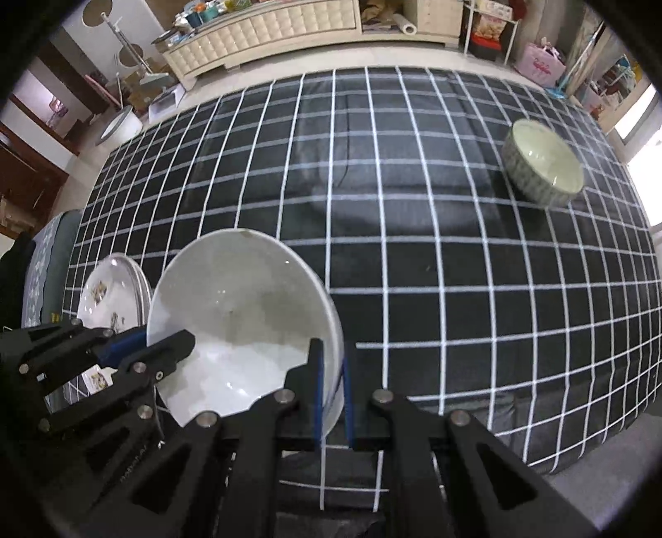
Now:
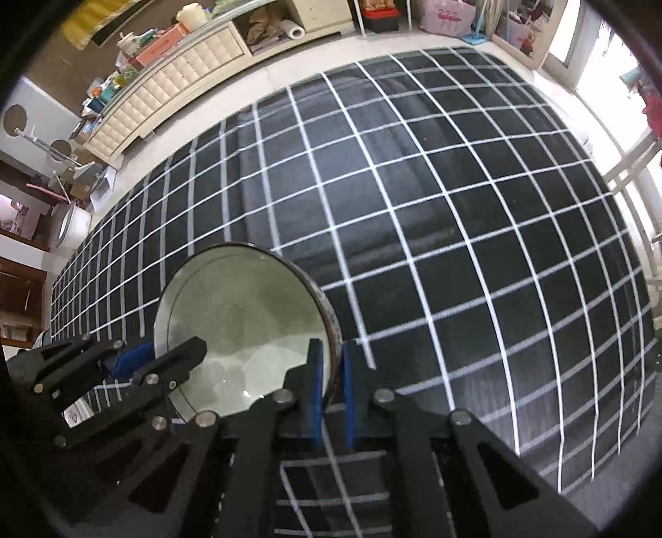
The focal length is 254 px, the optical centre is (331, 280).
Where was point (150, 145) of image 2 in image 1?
[231, 78]
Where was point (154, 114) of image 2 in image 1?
[248, 50]
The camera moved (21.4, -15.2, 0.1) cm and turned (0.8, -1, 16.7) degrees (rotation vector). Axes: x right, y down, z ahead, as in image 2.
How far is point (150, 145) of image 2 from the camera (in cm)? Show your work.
Same point in image 1: (231, 78)
Lens distortion: too large to triangulate
Depth by eye ≈ 108.5 cm
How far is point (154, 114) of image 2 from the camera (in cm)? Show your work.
Same point in image 1: (248, 50)
Lens distortion: too large to triangulate
Depth by eye ≈ 98.2 cm
